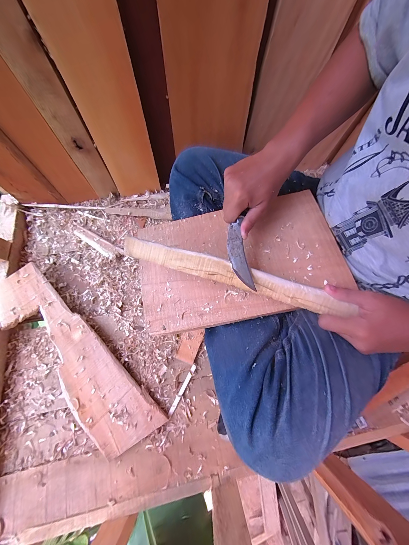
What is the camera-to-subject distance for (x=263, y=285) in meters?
0.28

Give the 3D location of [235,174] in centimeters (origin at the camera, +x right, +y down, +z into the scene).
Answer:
(4.6, -14.2, 28.7)

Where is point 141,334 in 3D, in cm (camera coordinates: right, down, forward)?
(-14.7, 14.5, 46.5)

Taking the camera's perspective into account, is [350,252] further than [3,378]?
No

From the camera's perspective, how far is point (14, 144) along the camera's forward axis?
39.3 centimetres

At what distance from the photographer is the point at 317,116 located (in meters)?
0.27

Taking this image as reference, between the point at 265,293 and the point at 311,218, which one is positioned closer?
the point at 265,293

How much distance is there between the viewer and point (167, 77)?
352 millimetres

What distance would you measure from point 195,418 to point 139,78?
66.2 cm

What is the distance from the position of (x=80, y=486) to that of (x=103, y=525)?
0.07 metres

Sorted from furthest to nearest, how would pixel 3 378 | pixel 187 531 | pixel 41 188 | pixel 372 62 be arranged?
1. pixel 187 531
2. pixel 41 188
3. pixel 3 378
4. pixel 372 62

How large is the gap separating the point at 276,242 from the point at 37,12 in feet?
1.42

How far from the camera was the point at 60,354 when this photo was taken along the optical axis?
0.42 metres

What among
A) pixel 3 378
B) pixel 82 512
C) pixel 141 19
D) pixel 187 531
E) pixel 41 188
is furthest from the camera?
pixel 187 531

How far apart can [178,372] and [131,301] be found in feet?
0.66

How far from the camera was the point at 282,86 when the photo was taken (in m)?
0.41

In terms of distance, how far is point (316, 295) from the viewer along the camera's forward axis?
0.908ft

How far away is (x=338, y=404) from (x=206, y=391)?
0.877 ft

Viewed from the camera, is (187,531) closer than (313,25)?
No

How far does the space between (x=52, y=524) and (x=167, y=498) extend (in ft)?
0.67

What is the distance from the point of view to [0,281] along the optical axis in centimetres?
45.7

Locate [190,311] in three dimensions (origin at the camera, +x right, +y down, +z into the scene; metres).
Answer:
(-0.022, 0.061, 0.308)

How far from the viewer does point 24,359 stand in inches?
17.17
